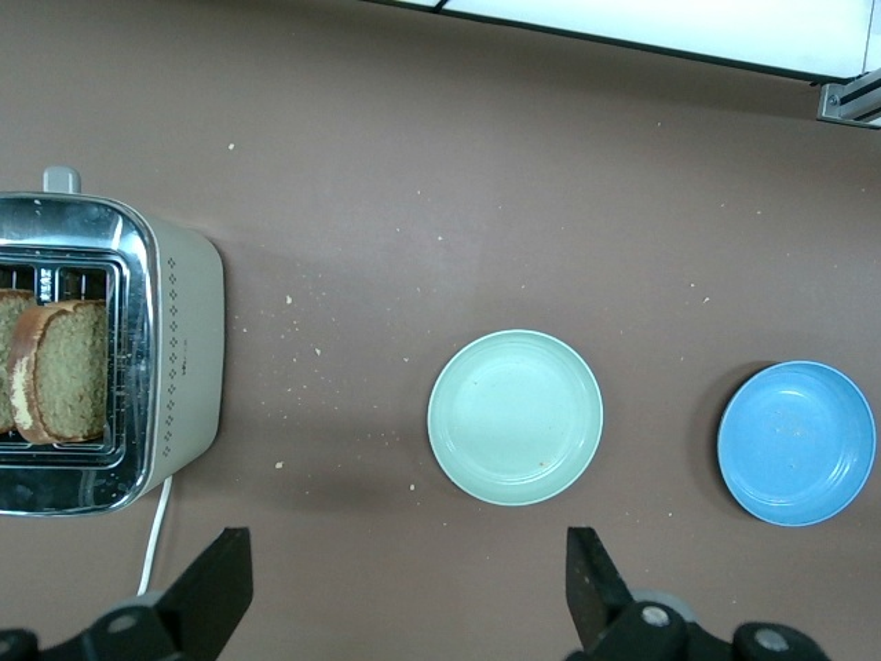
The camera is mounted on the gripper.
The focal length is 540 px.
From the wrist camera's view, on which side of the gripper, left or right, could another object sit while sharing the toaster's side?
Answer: Left.
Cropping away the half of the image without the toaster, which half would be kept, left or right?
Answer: Left.
